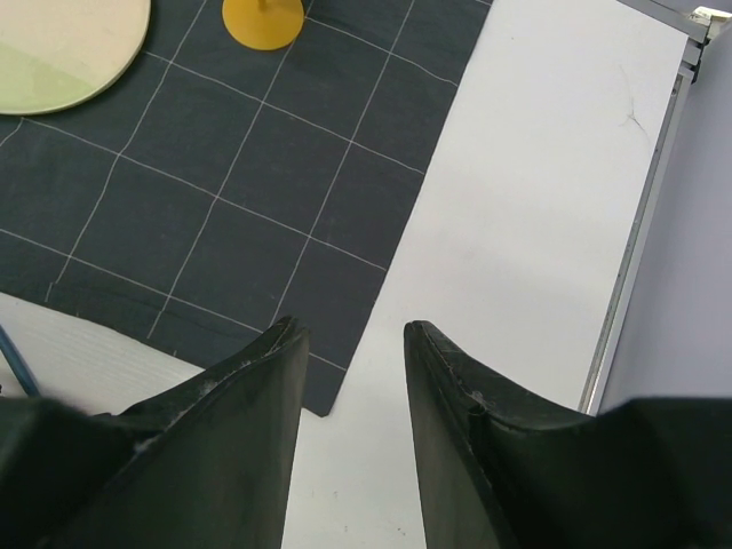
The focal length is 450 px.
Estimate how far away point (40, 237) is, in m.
0.367
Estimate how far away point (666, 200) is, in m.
0.458
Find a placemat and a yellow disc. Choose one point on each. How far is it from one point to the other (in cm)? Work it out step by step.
Placemat: at (230, 193), depth ≈ 39.2 cm
Yellow disc: at (260, 23), depth ≈ 41.2 cm
Gap in the image plane ≈ 16.3 cm
Depth gap = 41.2 − 39.2 = 2.0 cm
Straight-line distance = √(gap in the image plane² + depth gap²) = √(16.3² + 2.0²) = 16.4 cm
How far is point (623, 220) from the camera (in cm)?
44.2
